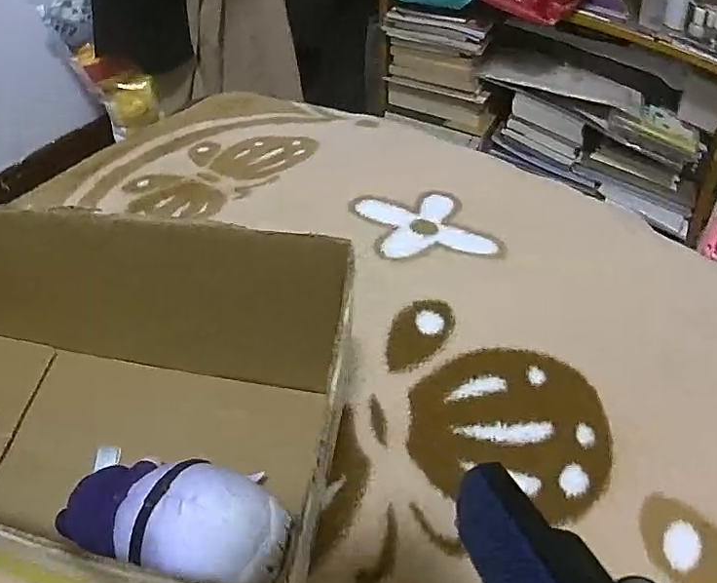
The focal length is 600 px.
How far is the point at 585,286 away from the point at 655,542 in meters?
0.19

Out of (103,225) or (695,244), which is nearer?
(103,225)

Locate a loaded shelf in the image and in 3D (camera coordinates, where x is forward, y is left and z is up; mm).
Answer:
[645,29], at (890, -522, 439)

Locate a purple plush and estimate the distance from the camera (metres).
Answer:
(184, 516), 0.209 metres

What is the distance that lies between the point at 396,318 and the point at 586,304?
137 millimetres

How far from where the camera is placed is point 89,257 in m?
0.26

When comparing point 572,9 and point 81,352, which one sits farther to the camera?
point 572,9

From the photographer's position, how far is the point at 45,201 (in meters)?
0.48

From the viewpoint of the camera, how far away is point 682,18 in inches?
35.34

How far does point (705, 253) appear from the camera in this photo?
1026 mm

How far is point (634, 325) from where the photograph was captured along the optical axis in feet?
1.25

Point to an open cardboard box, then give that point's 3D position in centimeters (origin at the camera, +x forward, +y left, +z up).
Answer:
(124, 285), at (27.4, 11.2, 0.3)

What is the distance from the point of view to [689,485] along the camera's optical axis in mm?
292

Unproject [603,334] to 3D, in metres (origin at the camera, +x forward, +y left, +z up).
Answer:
(0.371, -0.162, -0.027)

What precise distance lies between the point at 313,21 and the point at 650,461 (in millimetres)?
1048

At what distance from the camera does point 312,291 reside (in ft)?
0.85

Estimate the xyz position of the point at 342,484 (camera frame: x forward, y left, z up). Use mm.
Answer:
(289, 6, -95)

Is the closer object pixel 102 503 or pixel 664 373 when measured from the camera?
pixel 102 503

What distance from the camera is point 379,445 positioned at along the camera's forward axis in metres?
0.31

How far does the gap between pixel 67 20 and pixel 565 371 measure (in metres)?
1.09
